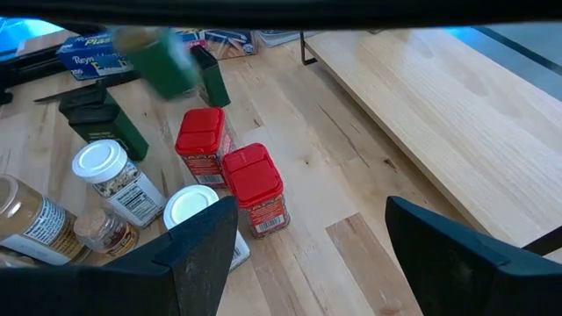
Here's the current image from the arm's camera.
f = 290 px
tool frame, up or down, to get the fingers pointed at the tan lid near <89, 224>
down

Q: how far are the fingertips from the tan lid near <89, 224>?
26.8 cm

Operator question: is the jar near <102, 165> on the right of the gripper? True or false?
false

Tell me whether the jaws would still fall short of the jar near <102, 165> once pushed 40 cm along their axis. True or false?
false

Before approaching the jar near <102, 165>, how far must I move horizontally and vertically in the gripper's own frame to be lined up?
left by 18.0 cm and down by 4.0 cm

